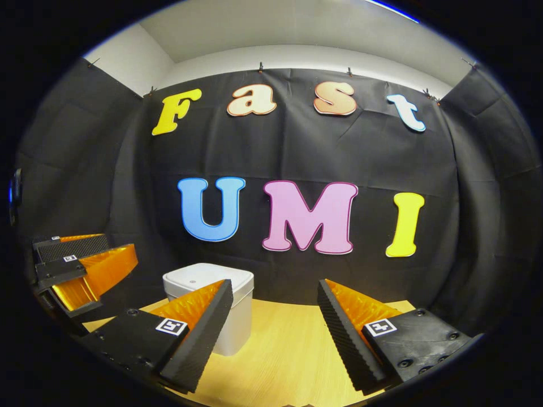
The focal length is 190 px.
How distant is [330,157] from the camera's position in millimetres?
680

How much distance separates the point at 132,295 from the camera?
59.5cm

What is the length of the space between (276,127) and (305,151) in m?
0.18

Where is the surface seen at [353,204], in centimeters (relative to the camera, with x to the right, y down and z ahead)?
(32.0, 0.2, 64.8)

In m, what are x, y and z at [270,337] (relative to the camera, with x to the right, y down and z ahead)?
(-0.003, 0.522, 0.455)

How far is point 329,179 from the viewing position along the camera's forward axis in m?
0.67

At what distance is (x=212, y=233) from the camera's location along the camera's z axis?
0.76m

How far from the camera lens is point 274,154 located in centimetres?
73.0

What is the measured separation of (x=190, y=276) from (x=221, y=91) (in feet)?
3.20

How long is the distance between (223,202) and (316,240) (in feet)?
1.40

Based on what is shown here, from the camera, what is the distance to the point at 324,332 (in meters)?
0.48

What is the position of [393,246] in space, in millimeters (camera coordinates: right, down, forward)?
(518, 203, 609)

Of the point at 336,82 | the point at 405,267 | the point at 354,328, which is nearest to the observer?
the point at 354,328

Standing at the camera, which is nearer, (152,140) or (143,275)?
(143,275)

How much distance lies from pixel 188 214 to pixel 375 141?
0.92 meters

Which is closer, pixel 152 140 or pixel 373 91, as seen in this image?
pixel 373 91

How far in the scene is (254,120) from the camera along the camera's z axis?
0.75m

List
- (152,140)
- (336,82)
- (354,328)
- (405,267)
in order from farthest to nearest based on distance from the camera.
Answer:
(152,140) → (336,82) → (405,267) → (354,328)

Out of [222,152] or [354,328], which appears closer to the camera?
[354,328]

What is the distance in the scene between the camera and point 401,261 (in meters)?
0.60

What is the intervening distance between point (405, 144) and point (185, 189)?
3.449 ft

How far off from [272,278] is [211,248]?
32.1cm

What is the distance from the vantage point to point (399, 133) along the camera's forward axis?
0.62 m
